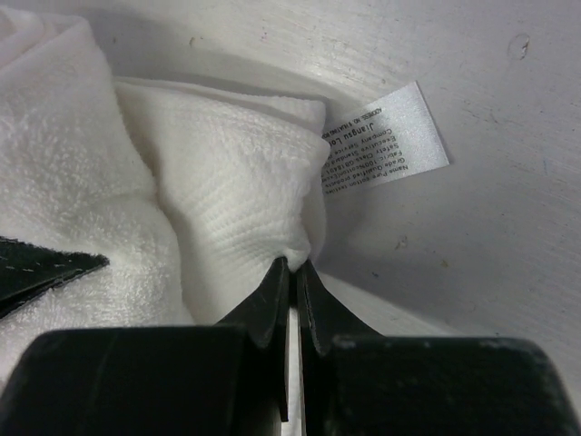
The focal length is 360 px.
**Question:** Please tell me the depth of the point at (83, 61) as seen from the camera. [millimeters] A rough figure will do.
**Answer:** Approximately 108 mm

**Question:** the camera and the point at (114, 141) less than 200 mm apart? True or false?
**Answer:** True

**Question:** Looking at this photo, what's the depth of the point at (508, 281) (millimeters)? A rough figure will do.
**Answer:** Approximately 108 mm

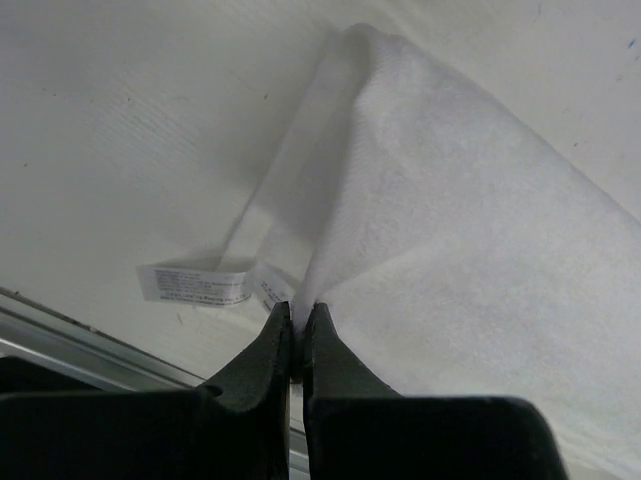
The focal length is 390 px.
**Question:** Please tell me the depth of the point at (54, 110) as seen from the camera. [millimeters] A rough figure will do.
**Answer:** Approximately 200 mm

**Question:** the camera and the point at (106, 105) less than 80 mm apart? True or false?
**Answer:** False

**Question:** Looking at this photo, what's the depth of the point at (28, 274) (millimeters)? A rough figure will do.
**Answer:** Approximately 232 mm

